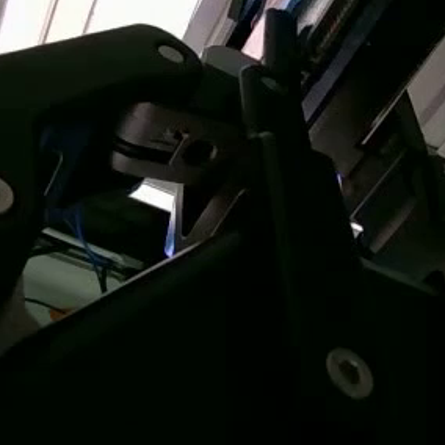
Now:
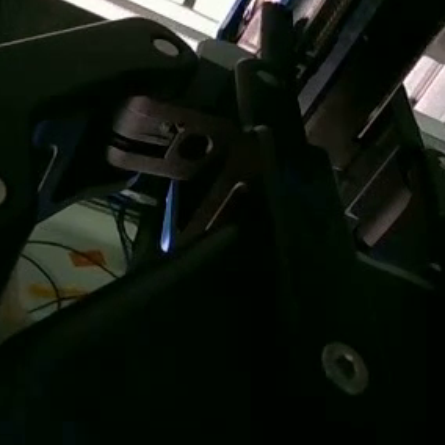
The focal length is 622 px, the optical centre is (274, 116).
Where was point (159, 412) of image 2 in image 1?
on the gripper
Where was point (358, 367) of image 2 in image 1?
on the gripper
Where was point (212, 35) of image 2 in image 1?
hidden
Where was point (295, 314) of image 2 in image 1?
on the gripper
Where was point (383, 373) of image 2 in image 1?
on the gripper
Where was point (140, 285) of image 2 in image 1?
on the gripper
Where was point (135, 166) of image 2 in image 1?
on the gripper
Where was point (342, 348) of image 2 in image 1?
on the gripper
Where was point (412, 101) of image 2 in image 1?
out of view
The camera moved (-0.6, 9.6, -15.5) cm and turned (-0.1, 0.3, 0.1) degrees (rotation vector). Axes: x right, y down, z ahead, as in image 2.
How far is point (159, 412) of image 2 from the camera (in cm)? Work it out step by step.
In image 1: it moves with the camera, so can't triangulate
Depth ≈ 6.2 cm
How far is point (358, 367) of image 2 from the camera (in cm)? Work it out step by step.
In image 1: it moves with the camera, so can't triangulate
Depth ≈ 6.9 cm
